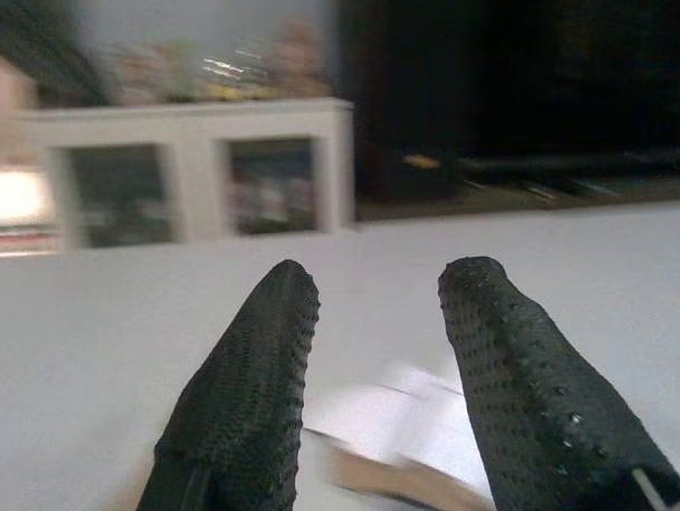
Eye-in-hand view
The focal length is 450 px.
Depth estimate for the spot at (84, 502), please. In cm, please.
22.7

Depth reading at the spot at (128, 457)? In cm, please.
25.5

distance the spot at (128, 457) and the spot at (213, 160)
In cm, please.
86.0

How far away from the viewer does the spot at (399, 388) sit? In cm, please.
28.7

Depth check: which is nearer the camera, the spot at (213, 160) or the spot at (327, 489)?
spot at (327, 489)

I'm checking: the spot at (560, 336) further than 10 cm from the camera?
nope

If I'm looking through this camera, how far away is the spot at (516, 343)? In cm, please.
6.6

Now find how far the spot at (399, 388) is from the spot at (516, 343). In cm, please.
23.3

